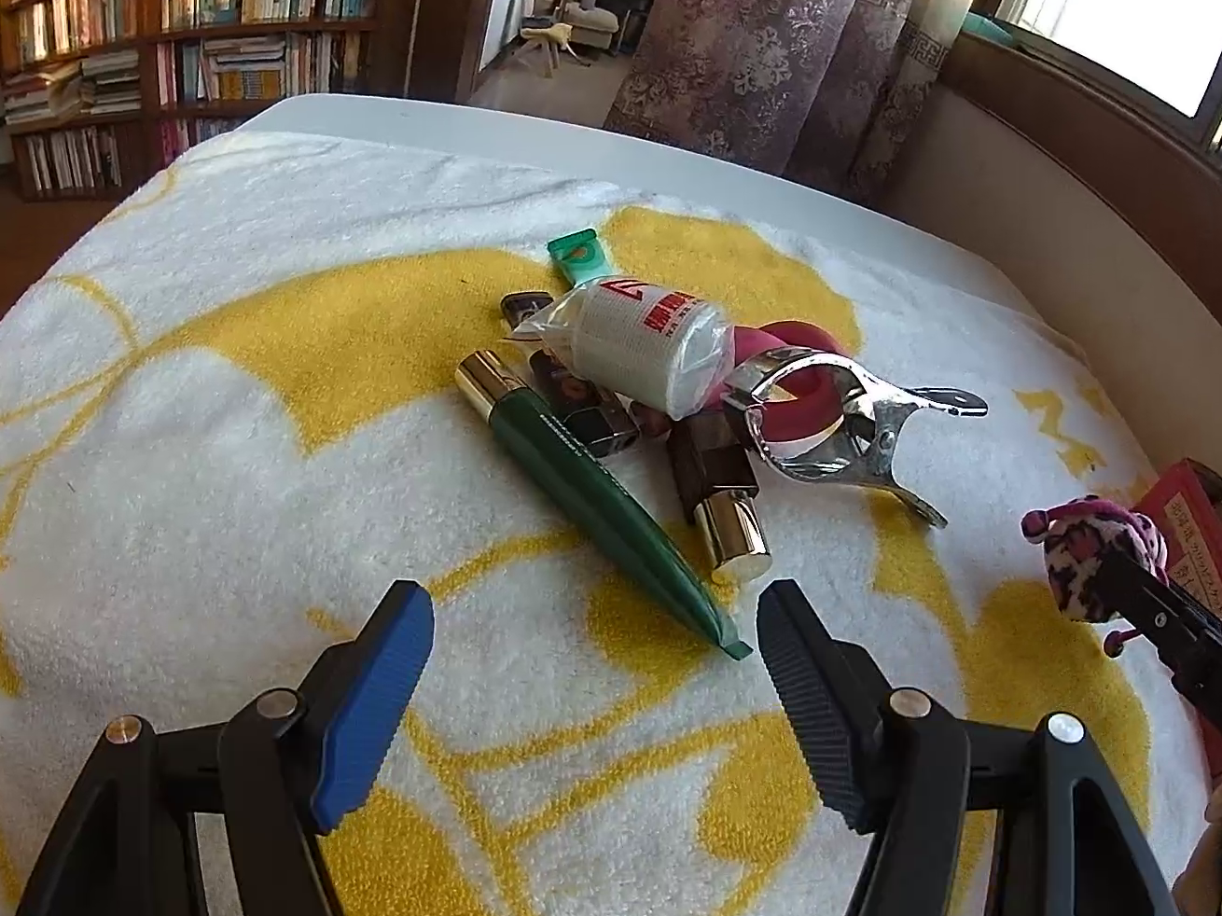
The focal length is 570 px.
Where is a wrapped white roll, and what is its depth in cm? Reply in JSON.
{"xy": [643, 351], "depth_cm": 16.2}
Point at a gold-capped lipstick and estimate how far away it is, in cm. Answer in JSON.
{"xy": [722, 500], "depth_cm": 16.8}
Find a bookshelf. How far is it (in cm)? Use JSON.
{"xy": [214, 15], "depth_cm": 98.0}
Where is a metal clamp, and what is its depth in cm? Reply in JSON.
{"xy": [857, 425], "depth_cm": 17.7}
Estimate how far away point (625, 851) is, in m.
0.107
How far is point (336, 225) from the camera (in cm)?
25.0
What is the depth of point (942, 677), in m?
0.156
